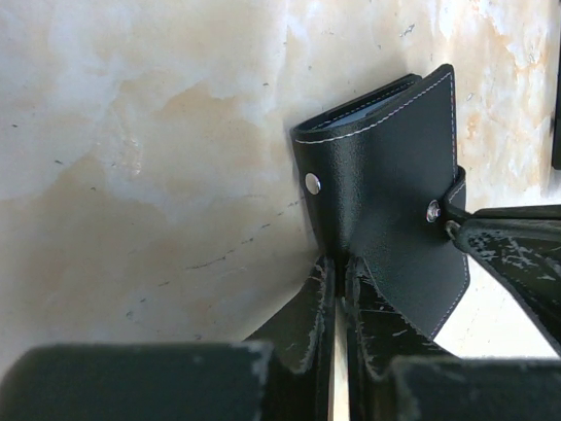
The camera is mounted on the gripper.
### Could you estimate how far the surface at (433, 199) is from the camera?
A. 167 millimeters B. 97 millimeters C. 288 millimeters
A.

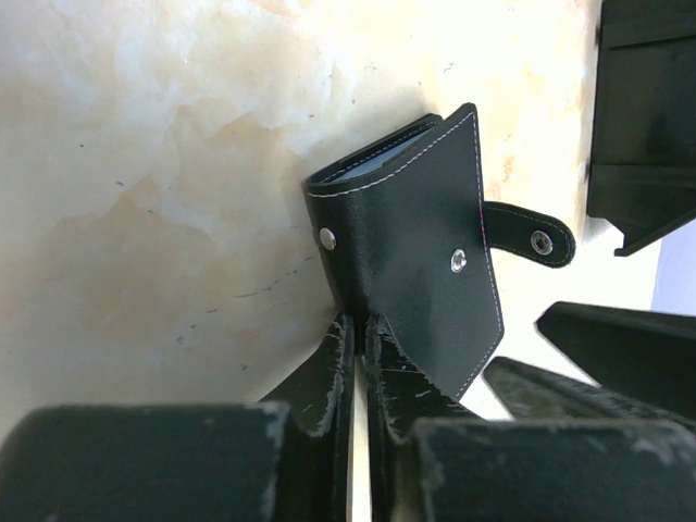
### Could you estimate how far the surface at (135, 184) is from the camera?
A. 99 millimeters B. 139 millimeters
A.

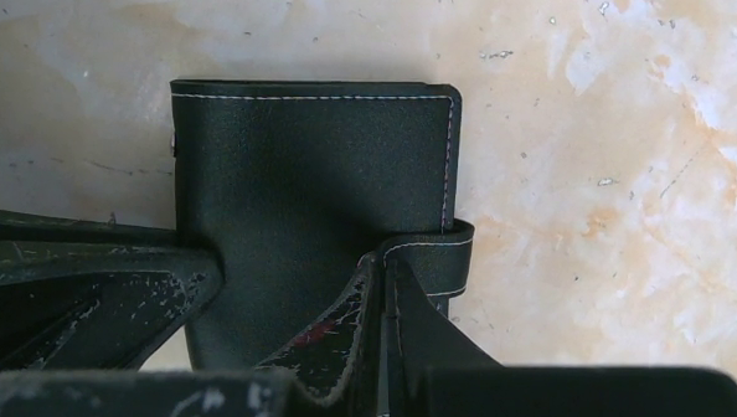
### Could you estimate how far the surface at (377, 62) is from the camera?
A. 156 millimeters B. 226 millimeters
A.

